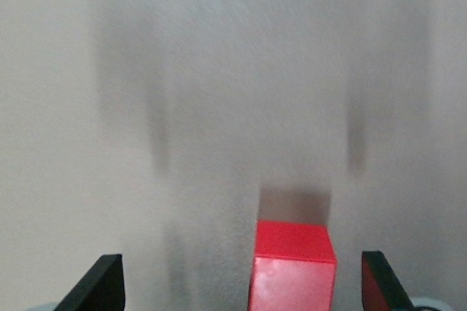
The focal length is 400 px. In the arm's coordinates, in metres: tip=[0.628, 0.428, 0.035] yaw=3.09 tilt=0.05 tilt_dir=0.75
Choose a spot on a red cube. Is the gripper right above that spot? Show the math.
Red cube: pixel (293, 277)
Spot straight below the gripper: (249, 220)
Error right in the image: about 0.020 m
Error up in the image: about -0.001 m
Image right, in the arm's axes = (cos(yaw), sin(yaw)) = (cos(3.09), sin(3.09)) = (-0.999, 0.052)
Image up, in the arm's axes = (-sin(yaw), cos(yaw)) = (-0.052, -0.999)
Move = error right * image right + error up * image up = 0.020 * (-0.999, 0.052) + (-0.001) * (-0.052, -0.999) = (-0.020, 0.002) m
New position = tip + move = (0.628, 0.428) + (-0.020, 0.002) = (0.608, 0.430) m
Length of the move = sqrt((-0.020)^2 + 0.002^2) = 0.02010 m
Lined up (within 0.02 m)? 0.02010 >= 0.02, so no
